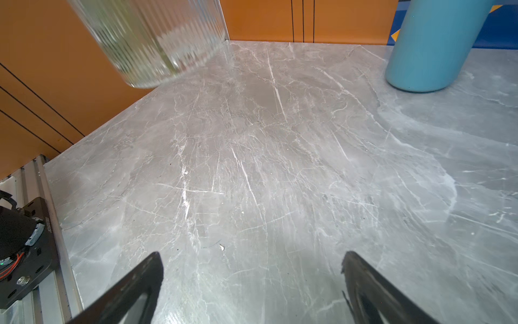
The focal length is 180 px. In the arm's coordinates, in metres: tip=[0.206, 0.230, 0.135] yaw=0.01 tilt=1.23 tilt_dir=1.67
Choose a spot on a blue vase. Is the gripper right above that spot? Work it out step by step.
Blue vase: pixel (441, 26)
Spot straight below the gripper: (281, 297)
Error right in the picture ~ 0.263 m
Error up in the picture ~ 0.259 m
Picture right, in the arm's axes = (cos(yaw), sin(yaw)) = (cos(0.01), sin(0.01)) = (1.000, 0.010)
Picture up, in the arm's axes = (-sin(yaw), cos(yaw)) = (-0.010, 1.000)
Move = error right * picture right + error up * picture up = 0.263 * (1.000, 0.010) + 0.259 * (-0.010, 1.000) = (0.260, 0.262) m
Goal = tip + move = (0.206, 0.230) + (0.260, 0.262) = (0.466, 0.492) m
Distance to move = sqrt(0.260**2 + 0.262**2) = 0.369 m
Lined up (within 0.02 m)? 0.369 >= 0.02, so no
